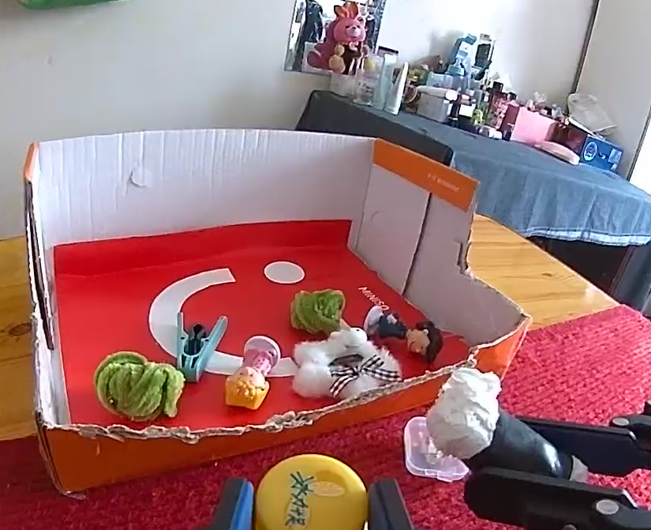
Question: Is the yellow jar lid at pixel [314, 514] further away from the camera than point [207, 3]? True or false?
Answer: false

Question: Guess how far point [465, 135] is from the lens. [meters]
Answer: 1.245 m

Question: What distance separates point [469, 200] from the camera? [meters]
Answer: 0.321 m

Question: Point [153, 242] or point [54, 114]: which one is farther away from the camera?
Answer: point [54, 114]

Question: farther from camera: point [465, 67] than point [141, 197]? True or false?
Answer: true

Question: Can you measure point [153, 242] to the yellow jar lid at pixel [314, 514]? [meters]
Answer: 0.292 m

